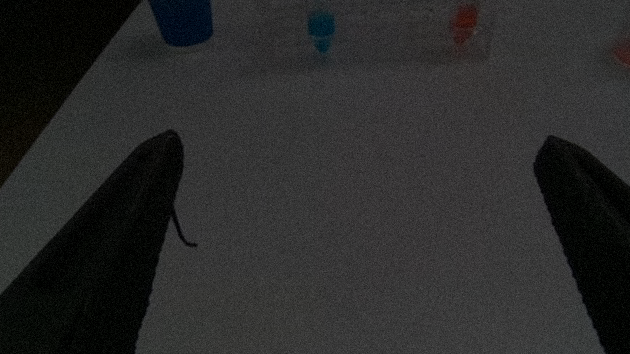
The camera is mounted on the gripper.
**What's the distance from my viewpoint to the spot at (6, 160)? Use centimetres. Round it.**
approximately 167 cm

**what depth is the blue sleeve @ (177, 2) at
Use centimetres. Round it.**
approximately 49 cm

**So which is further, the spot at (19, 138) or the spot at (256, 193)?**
the spot at (19, 138)

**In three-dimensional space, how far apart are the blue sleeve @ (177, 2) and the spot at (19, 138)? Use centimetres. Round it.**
approximately 161 cm

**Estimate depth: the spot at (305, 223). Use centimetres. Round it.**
approximately 33 cm

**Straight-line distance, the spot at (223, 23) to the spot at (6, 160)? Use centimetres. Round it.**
approximately 148 cm

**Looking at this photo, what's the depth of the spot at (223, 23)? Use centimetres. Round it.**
approximately 58 cm

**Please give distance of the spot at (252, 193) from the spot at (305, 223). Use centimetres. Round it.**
approximately 5 cm

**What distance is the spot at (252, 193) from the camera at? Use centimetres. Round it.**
approximately 36 cm

